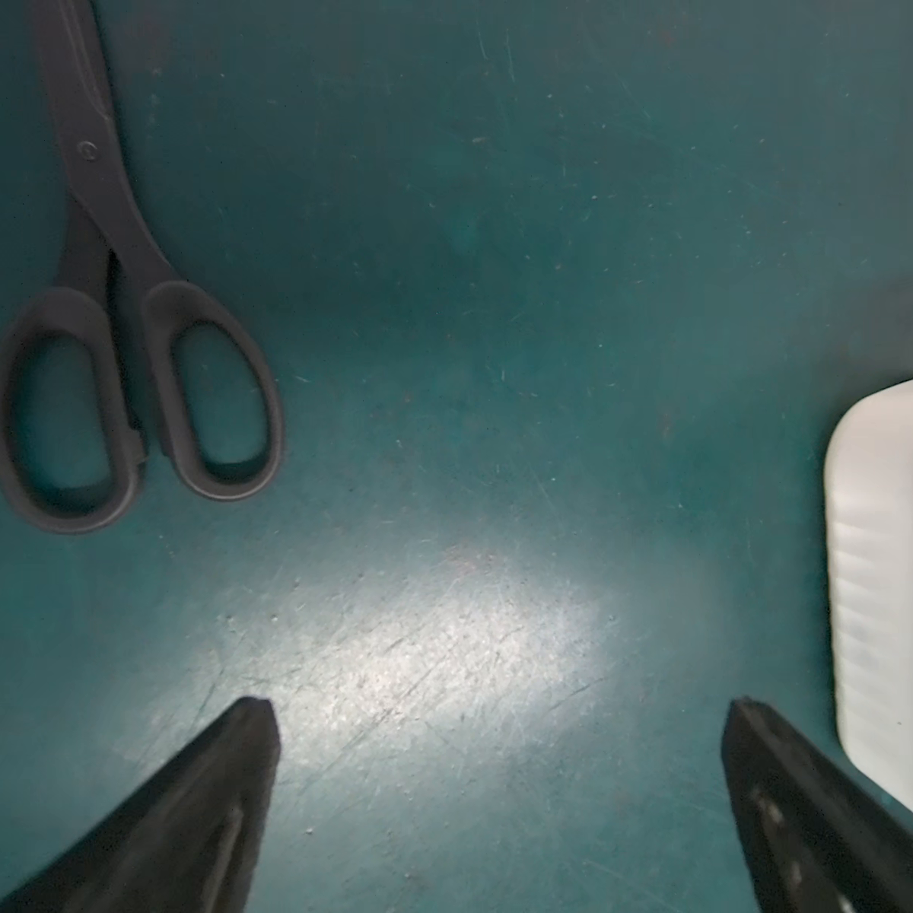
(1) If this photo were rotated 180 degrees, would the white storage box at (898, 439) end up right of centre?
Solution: no
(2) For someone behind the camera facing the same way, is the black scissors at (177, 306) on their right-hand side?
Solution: no
